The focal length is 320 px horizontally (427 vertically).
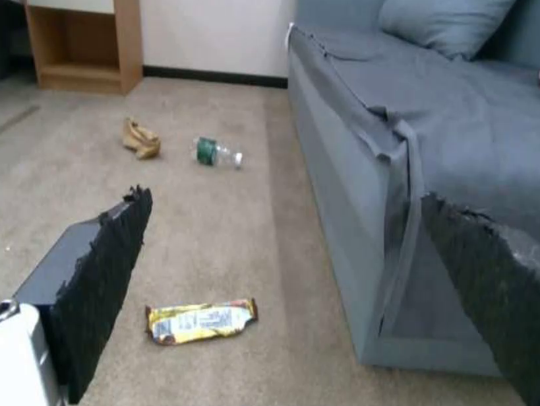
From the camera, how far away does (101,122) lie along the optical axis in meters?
1.239

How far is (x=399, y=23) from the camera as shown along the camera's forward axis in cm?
129.4

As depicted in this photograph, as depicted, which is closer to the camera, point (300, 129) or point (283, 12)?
point (300, 129)

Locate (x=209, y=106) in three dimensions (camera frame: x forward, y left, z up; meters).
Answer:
(1.497, 0.287, 0.340)

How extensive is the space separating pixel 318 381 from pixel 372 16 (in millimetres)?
1400

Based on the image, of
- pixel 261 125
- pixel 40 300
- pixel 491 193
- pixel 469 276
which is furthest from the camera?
pixel 261 125

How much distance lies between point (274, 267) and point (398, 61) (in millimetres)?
490

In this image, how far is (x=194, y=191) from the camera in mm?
928

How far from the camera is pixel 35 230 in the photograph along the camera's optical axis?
28.54 inches

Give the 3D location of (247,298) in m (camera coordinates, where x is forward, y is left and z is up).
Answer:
(0.650, 0.046, -0.144)

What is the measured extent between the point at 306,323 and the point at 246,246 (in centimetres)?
22.0

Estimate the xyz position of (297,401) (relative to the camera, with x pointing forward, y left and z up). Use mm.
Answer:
(504, -43, -233)

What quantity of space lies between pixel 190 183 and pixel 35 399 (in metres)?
0.934

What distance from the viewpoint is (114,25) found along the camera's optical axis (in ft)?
5.380

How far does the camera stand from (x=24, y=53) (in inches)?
67.16

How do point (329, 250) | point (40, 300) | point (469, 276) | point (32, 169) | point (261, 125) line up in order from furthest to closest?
point (261, 125) > point (32, 169) > point (329, 250) > point (469, 276) > point (40, 300)

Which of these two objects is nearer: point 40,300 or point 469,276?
point 40,300

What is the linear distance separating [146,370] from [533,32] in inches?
48.96

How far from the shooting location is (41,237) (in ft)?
2.335

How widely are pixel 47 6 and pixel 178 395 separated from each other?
4.807 feet

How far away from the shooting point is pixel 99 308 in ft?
0.279

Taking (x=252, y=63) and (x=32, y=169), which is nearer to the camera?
(x=32, y=169)

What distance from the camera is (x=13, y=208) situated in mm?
777
